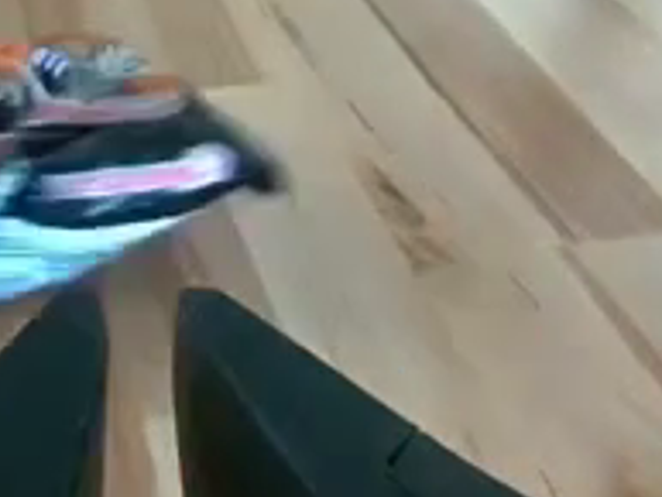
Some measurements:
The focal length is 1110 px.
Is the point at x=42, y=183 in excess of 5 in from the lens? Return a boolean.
true
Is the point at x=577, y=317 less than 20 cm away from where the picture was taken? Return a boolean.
false
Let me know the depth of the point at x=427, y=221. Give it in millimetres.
roughly 353 mm
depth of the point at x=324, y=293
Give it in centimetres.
roughly 32.3 cm
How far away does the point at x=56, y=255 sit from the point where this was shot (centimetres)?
roughly 27.0 cm
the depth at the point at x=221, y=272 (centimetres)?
roughly 32.5 cm
